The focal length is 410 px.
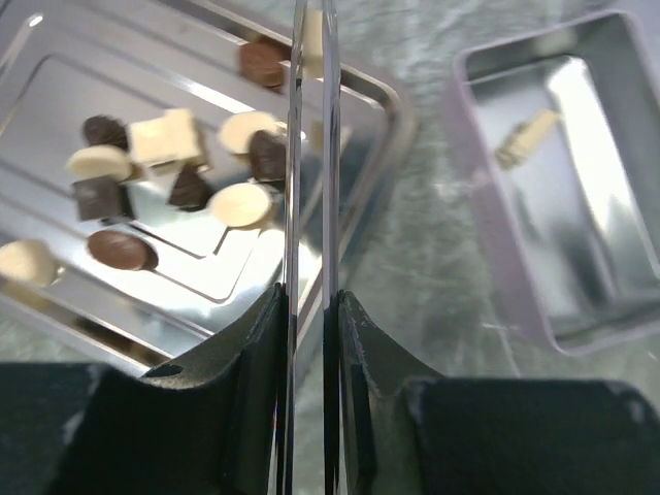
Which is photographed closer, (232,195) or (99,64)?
(232,195)

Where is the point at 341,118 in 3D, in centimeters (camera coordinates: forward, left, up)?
(28.7, -0.9, 9.4)

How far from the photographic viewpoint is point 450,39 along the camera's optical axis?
0.295 m

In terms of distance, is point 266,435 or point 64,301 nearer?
point 266,435

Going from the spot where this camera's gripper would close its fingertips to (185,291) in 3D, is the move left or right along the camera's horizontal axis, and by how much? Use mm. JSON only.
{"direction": "left", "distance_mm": 92}

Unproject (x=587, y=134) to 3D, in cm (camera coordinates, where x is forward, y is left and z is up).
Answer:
(28.7, -18.6, 8.3)

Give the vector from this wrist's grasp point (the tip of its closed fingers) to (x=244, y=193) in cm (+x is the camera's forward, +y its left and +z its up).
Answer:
(11.2, 4.8, 5.4)

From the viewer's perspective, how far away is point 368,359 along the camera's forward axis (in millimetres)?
84

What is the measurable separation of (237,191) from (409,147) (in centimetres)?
12.4

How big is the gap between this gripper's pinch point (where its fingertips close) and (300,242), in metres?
0.130

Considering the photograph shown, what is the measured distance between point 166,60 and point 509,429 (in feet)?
1.067

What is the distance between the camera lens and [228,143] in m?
0.268

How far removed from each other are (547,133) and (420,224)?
0.342 feet

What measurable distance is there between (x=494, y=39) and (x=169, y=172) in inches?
10.05

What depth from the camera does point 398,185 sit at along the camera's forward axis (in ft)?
0.930

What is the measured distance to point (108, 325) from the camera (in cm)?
27.0

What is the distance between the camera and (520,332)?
26.3 centimetres

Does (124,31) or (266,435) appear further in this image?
(124,31)

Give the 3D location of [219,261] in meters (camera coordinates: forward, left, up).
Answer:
(0.276, 0.075, -0.008)

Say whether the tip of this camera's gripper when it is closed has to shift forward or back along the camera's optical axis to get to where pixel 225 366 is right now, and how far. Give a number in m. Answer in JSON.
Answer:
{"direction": "back", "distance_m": 0.072}

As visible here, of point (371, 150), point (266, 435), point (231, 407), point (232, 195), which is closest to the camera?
point (231, 407)

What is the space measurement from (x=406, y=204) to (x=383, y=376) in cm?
22.1

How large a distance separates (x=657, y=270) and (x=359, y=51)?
26.0 centimetres

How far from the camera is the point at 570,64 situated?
292 millimetres

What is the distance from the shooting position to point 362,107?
0.288 metres

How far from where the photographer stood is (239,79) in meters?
0.288

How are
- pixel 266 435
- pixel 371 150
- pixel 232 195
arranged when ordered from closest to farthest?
pixel 266 435 < pixel 232 195 < pixel 371 150
